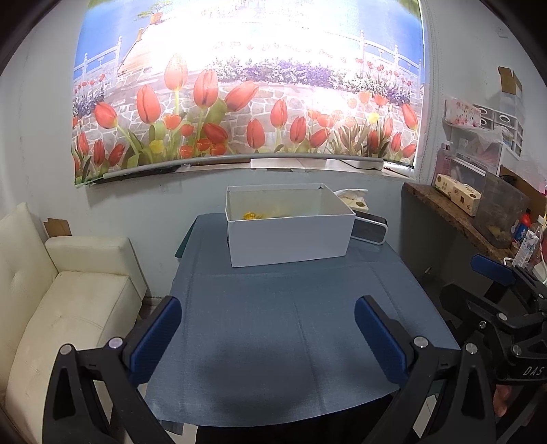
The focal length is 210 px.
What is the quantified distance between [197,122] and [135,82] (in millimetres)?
278

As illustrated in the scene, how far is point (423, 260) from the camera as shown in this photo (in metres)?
1.086

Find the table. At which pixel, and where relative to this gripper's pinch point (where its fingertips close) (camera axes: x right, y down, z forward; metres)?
(274,342), offset (0.007, 0.140, 0.187)

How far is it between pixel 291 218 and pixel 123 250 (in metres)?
0.745

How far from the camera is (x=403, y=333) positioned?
0.070 metres

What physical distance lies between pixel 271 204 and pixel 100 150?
0.658m

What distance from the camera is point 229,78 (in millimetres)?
507

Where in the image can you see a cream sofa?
(68, 301)

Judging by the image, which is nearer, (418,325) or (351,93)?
(418,325)

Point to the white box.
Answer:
(291,239)

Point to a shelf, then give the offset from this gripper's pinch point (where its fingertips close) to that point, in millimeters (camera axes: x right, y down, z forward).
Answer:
(444, 212), offset (621, -121, 420)

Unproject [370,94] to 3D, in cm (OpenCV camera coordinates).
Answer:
(37.7, -53.4, 58.6)

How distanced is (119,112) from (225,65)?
380 millimetres

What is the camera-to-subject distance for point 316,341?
0.319 m

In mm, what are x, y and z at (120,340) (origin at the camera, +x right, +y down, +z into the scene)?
(-62, 43, 63)

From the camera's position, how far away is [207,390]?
0.237 metres

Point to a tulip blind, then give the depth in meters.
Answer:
[246,96], 0.550 meters

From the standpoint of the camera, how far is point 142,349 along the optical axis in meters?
0.063

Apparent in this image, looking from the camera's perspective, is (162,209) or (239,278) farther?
(162,209)

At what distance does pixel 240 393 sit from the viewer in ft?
0.784

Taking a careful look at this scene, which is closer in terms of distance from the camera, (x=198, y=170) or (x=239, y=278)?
(x=239, y=278)

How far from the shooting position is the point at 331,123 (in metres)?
0.645
